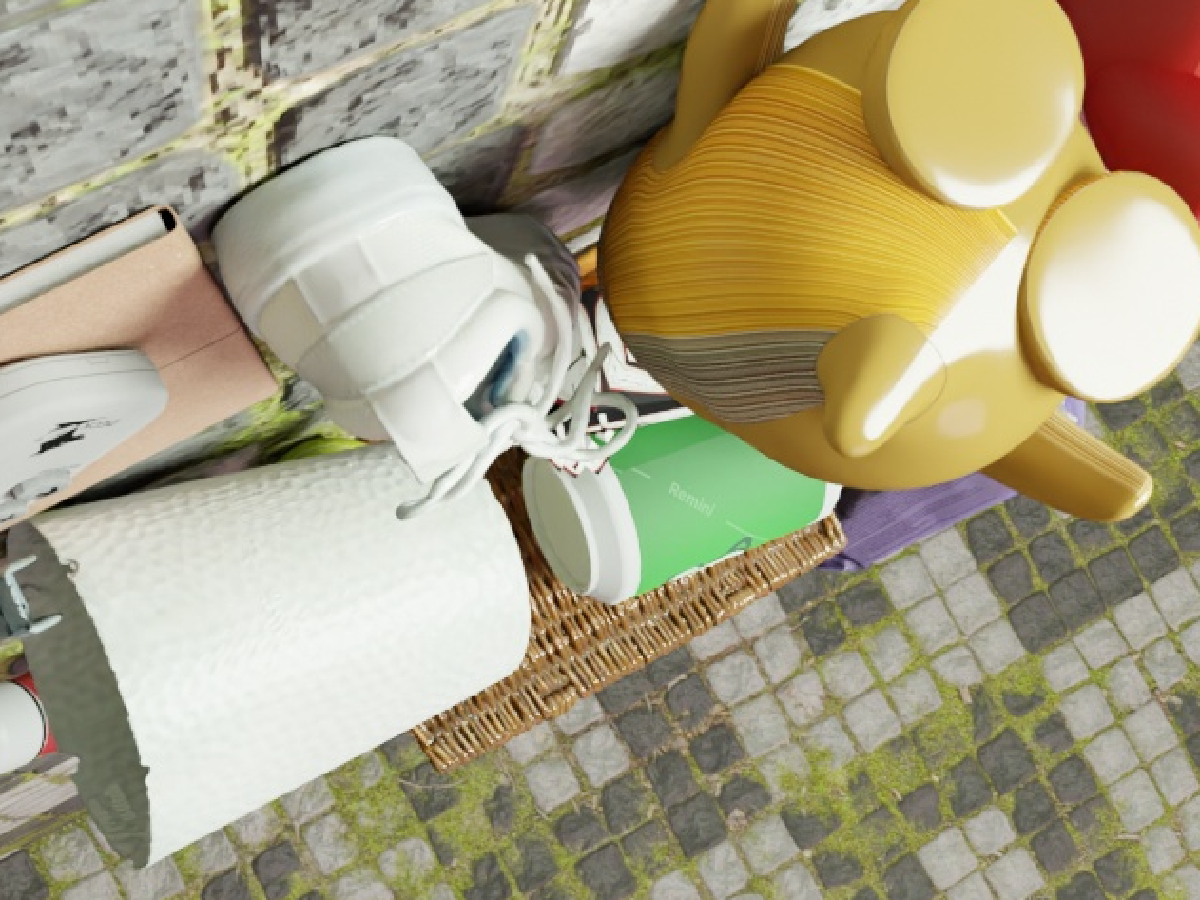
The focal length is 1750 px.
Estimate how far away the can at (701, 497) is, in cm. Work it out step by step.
Opposite edges: (564, 587), (838, 487)
True size ≈ 13.8 cm
Size in the image = sqrt((838 - 564)^2 + (587 - 487)^2) = 292 px
Depth = focal length * true size / size in the image = 1750 * 13.8 / 292 = 82.7 cm
